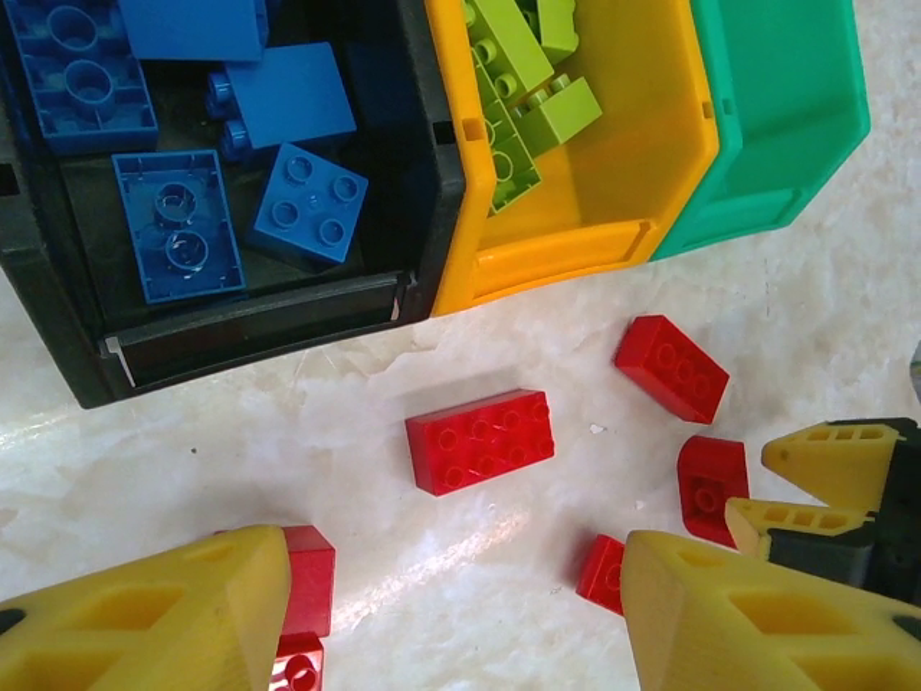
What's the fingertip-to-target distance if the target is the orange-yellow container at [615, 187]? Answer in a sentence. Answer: Right now, the orange-yellow container at [615, 187] is 9 in from the gripper tips.
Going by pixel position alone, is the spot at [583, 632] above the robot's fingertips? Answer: No.
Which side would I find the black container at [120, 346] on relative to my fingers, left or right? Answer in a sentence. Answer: Compared with the jaws, the black container at [120, 346] is off to the left.
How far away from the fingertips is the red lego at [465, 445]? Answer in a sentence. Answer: The gap from the gripper tips to the red lego at [465, 445] is around 6 in.
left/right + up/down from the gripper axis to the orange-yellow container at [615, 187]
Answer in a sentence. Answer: Aligning the claw with the orange-yellow container at [615, 187] in the gripper frame takes 3 in right and 1 in up.
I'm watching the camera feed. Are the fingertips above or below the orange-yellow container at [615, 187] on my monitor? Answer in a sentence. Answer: The fingertips appear below the orange-yellow container at [615, 187] in the picture.
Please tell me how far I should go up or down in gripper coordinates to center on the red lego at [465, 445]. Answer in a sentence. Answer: For the arm to point straight at the red lego at [465, 445], its up/down shift in the tool frame is 3 in down.
